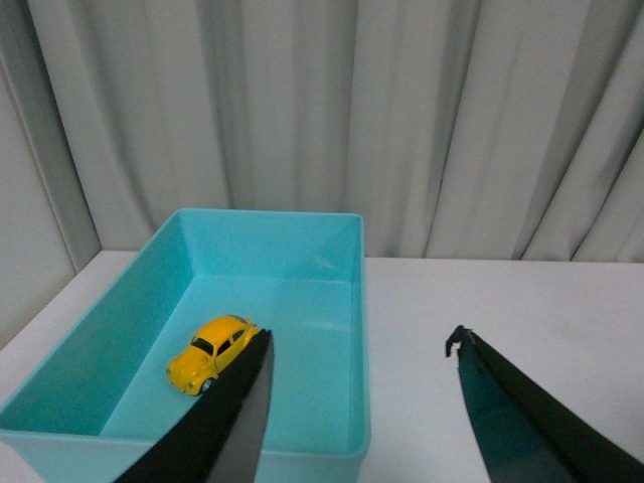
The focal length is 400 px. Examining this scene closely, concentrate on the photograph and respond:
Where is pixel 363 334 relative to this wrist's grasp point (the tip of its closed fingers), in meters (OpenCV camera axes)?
(0.025, 0.048, 0.219)

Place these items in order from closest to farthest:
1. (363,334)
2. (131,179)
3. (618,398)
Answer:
(363,334)
(618,398)
(131,179)

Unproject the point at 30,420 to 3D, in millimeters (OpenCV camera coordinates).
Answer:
(-204, 121, 279)

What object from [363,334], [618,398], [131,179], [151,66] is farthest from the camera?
[131,179]

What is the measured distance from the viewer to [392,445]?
0.352 meters

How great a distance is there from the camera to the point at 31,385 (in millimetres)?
280

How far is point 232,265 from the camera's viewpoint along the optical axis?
54.8 cm

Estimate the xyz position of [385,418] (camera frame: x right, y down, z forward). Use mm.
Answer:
(60, 160, 375)

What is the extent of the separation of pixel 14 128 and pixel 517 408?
570 millimetres

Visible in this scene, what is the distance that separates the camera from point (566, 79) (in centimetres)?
44.1

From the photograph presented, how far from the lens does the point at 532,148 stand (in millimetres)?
488

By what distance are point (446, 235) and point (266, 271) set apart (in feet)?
0.856

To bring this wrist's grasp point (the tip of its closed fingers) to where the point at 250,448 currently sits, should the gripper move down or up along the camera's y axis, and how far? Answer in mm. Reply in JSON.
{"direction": "down", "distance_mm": 20}

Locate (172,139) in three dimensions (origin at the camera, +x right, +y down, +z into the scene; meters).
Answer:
(-0.188, -0.136, 0.505)

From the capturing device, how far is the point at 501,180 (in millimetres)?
516

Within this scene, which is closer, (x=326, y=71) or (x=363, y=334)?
(x=363, y=334)

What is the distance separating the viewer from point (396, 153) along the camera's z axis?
0.508 meters

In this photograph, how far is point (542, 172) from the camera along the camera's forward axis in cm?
51.9

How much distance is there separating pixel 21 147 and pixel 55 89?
8.3cm

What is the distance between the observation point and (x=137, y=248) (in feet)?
2.014

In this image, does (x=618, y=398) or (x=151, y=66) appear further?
(x=151, y=66)

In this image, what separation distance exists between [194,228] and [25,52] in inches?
10.83

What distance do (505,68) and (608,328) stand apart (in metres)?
0.336

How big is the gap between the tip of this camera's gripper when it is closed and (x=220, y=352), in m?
0.318

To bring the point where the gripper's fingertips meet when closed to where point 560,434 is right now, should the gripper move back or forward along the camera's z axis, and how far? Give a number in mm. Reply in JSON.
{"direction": "back", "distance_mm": 35}

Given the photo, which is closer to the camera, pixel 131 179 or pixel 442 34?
pixel 442 34

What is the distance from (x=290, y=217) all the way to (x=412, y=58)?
0.230 m
